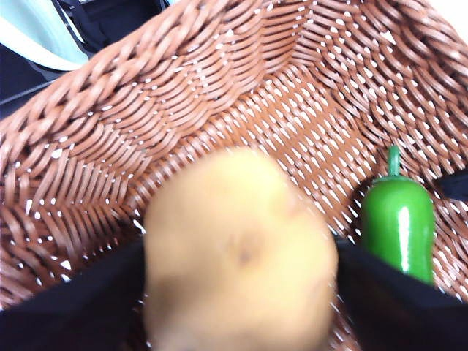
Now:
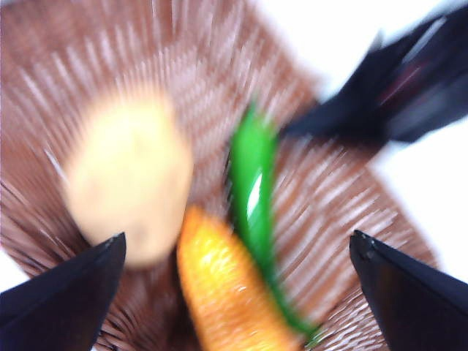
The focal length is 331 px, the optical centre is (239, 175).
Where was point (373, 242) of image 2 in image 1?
on the gripper
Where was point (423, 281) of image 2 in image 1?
on the gripper
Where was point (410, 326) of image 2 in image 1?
on the gripper
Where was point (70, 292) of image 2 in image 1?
on the gripper
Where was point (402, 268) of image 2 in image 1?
on the gripper
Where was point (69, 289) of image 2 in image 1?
on the gripper
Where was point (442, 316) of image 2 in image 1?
on the gripper
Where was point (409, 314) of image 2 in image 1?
on the gripper
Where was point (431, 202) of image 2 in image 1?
out of view
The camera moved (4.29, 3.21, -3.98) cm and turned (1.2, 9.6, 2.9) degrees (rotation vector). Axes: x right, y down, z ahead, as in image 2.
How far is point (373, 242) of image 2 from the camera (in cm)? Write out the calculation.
In image 1: it moves with the camera, so can't triangulate
Estimated depth ≈ 11.2 cm
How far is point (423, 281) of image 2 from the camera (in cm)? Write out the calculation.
In image 1: it moves with the camera, so can't triangulate
Estimated depth ≈ 8.9 cm
